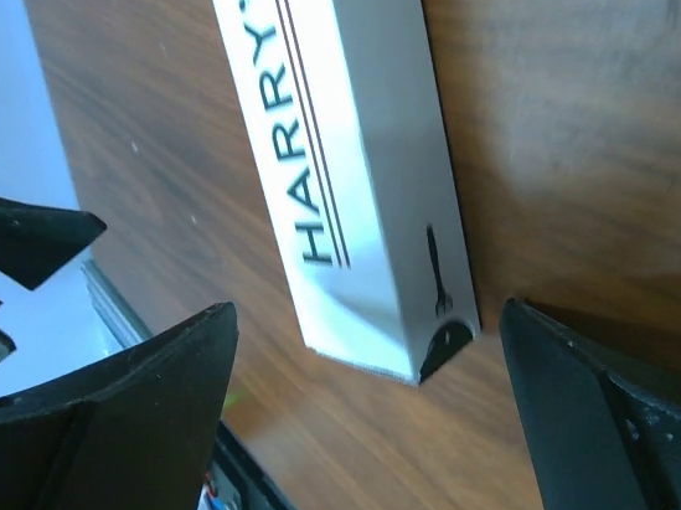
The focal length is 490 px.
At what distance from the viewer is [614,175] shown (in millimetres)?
110

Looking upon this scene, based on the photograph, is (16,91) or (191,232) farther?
(16,91)

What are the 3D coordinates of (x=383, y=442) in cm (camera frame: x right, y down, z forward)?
(2.1, 9.0, 23.3)

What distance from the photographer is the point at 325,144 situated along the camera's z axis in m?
0.134

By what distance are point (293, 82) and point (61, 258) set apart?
213 mm

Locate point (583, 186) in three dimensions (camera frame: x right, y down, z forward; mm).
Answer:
(61, -17, 117)

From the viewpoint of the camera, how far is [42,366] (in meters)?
0.683

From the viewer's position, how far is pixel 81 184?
53.9 centimetres

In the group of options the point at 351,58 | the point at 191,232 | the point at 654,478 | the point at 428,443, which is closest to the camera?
the point at 654,478

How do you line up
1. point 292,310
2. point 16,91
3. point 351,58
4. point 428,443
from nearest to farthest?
point 351,58 < point 428,443 < point 292,310 < point 16,91

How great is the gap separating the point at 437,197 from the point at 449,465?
121 millimetres

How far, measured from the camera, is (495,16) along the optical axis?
0.120m

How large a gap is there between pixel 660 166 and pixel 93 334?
75.2 cm

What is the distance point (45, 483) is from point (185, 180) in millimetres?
264

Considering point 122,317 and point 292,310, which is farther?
point 122,317

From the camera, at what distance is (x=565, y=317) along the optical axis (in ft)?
0.439

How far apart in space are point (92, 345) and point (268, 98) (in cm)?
68.4

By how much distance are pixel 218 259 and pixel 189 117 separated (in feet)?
0.291

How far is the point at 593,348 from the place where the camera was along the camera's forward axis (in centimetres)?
10.0

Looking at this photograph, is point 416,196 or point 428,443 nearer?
point 416,196

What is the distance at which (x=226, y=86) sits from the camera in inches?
9.21

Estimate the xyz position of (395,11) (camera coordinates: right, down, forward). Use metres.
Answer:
(0.015, -0.065, 0.128)

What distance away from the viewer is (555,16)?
109 mm
